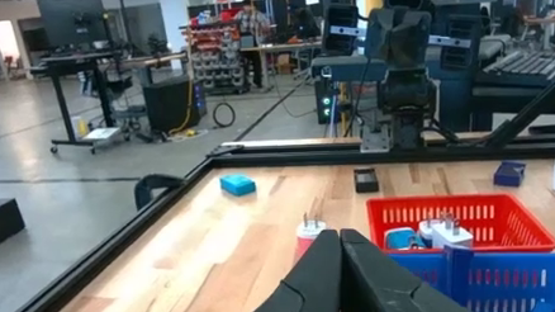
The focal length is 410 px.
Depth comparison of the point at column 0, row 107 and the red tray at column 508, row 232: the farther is the point at column 0, row 107.
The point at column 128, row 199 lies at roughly 2.86 meters from the camera.
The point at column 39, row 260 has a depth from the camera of 2.20 meters.
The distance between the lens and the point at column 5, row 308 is 1.82 meters.
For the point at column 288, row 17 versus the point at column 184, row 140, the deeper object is the point at column 288, row 17.
